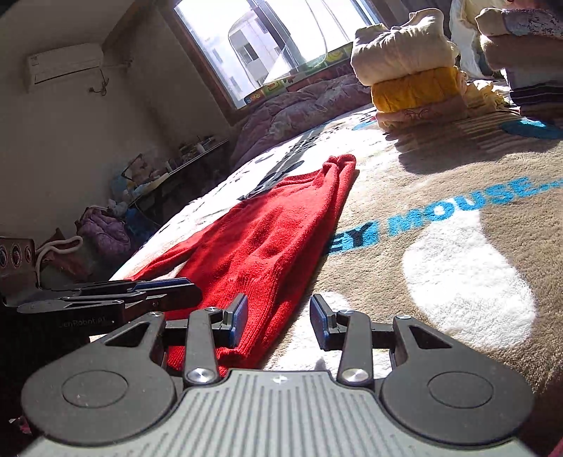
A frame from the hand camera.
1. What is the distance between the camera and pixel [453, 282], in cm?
13.7 centimeters
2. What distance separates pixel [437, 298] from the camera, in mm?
136 millimeters
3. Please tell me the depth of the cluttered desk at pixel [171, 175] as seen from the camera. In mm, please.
1543 millimeters
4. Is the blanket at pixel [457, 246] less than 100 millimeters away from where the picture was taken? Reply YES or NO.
NO
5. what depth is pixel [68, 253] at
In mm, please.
1007 millimeters
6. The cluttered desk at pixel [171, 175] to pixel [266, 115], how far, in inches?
29.9 inches
